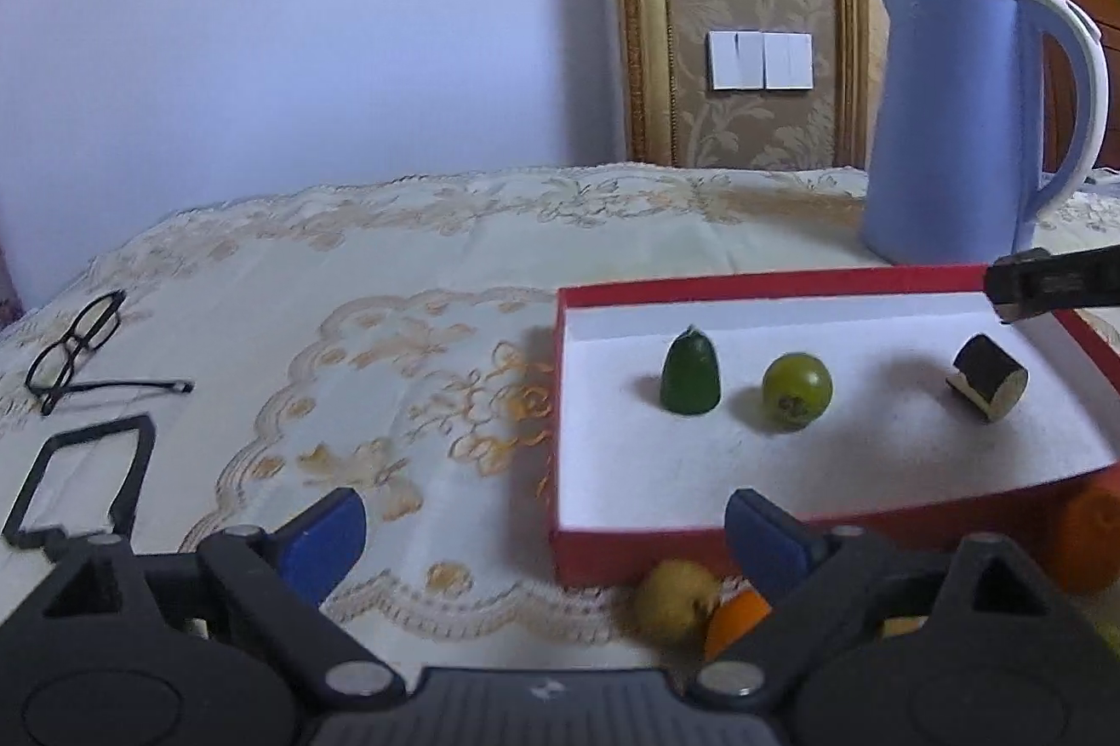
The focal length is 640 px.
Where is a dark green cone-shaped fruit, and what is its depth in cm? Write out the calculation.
Position in the image: (688, 373)
Edges: (690, 326), (690, 416)
Size in the image = 416 - 326 = 90 px
True size ~ 4.4 cm
Distance from the camera = focal length * true size / size in the image = 640 * 4.4 / 90 = 31.3 cm
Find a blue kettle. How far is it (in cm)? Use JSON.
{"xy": [965, 120], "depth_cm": 35.4}
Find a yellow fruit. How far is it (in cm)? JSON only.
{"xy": [680, 602], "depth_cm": 19.1}
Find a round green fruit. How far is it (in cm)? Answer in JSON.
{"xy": [797, 392], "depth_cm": 27.4}
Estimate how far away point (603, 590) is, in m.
0.225
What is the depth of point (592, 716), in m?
0.056
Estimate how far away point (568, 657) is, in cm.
20.0
